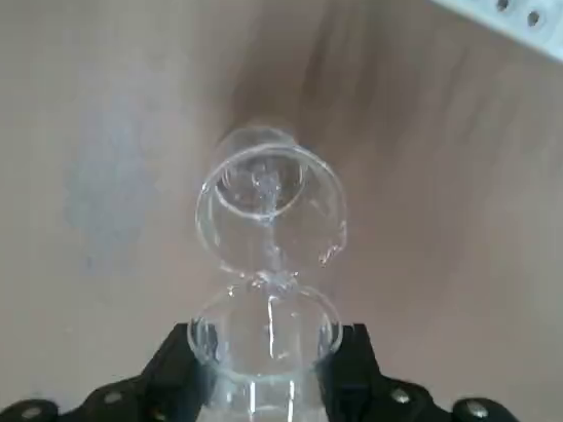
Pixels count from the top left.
Prompt: Is the gap between the camera and the spot at pixel column 31, row 243 smaller than 680 mm? Return a boolean.
Response: true

Prompt: In three-dimensional space, how far apart are the spot at pixel column 158, row 281 and the spot at pixel column 355, row 247 in millimetres? No need to be exact.
Response: 161

Prompt: closest to cam between the spot at pixel column 324, row 0 and the spot at pixel column 158, row 281?
Response: spot at pixel column 324, row 0

Prompt: Could you estimate how far the spot at pixel column 355, row 247 is from the camera in millimetres? No need to be exact.
Response: 327

Prompt: Estimate the camera's range to the spot at pixel column 166, row 198. (Unit: millimetres) No need to be exact.
Response: 293

Prompt: how far away is the spot at pixel column 14, row 396 from the camera in this shot
(Unit: millimetres) No need to be exact.
Response: 337

